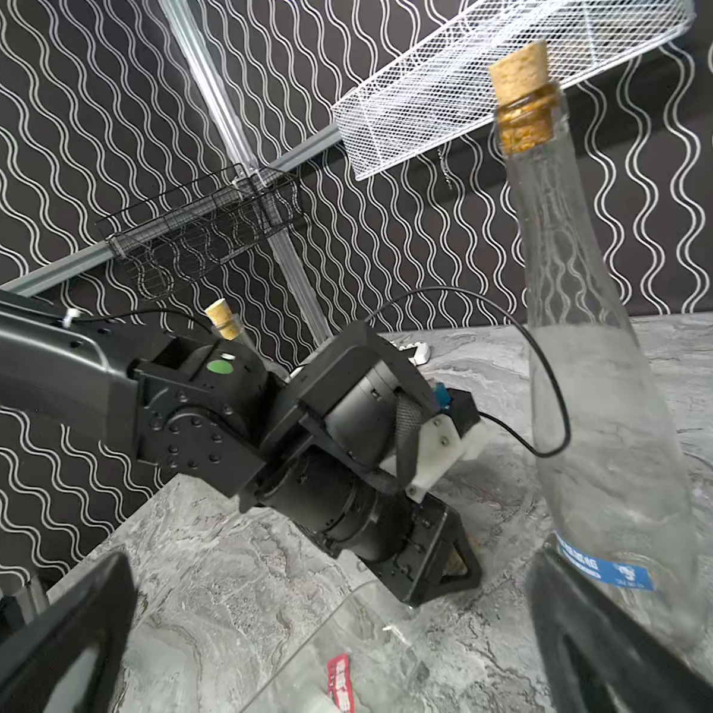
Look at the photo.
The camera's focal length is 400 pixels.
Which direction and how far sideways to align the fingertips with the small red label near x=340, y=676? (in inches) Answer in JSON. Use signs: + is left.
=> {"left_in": -0.1}
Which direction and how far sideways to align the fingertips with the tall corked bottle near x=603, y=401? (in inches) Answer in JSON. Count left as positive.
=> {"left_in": -5.2}
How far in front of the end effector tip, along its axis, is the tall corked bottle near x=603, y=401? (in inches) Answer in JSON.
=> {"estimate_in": 4.1}
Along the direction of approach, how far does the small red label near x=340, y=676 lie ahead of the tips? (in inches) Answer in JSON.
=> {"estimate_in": 4.7}
